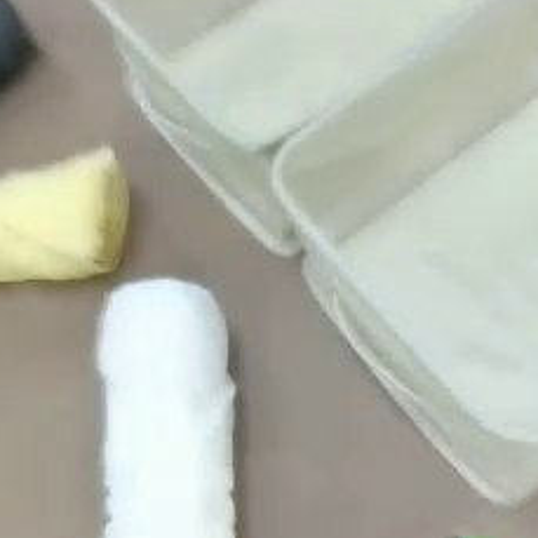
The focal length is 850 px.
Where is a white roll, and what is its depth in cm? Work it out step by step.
Location: (167, 454)
Endpoints: (102, 455), (233, 455)
Apparent size = 233 − 102 = 131 px
Physical size ≈ 7.9 cm
Distance from the camera = focal length × physical size ÷ apparent size = 850 × 7.9 ÷ 131 = 51.3 cm
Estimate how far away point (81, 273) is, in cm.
60.4
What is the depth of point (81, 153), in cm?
67.4
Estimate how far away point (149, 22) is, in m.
0.64
